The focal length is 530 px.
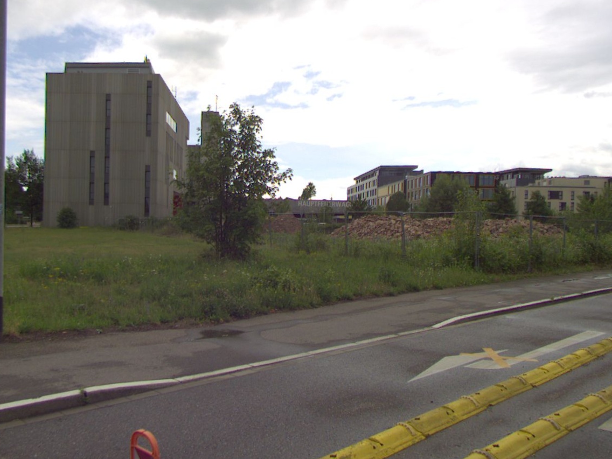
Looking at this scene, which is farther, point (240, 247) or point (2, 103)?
point (240, 247)

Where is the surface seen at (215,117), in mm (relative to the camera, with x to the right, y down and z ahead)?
(-3101, -3678, 17909)

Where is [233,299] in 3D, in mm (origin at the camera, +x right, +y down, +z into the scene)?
(-1246, 1141, 8999)

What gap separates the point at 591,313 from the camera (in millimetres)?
11039

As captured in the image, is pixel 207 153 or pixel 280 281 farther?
pixel 207 153

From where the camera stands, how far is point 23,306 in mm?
7474

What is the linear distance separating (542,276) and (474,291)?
18.2 feet

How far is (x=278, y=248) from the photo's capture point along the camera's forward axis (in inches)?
1004

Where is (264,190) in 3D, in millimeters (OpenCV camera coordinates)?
(-1470, -1305, 18725)

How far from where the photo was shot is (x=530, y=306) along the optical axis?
11.5 meters

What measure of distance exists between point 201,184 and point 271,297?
869 centimetres

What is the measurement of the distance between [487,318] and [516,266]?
939cm

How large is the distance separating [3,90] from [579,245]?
2202 centimetres

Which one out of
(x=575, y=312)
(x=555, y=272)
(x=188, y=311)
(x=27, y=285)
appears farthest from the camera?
(x=555, y=272)

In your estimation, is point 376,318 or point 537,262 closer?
point 376,318

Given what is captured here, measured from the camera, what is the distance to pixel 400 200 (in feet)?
270

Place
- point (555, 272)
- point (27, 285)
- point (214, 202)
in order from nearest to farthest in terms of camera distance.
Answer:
point (27, 285) < point (214, 202) < point (555, 272)

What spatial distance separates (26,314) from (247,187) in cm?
1103

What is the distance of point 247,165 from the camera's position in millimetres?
17547

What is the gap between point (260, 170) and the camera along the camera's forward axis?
17.4m

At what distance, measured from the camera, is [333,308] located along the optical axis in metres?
9.94

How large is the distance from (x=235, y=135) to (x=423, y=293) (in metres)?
8.36

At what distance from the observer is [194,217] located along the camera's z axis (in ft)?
58.8
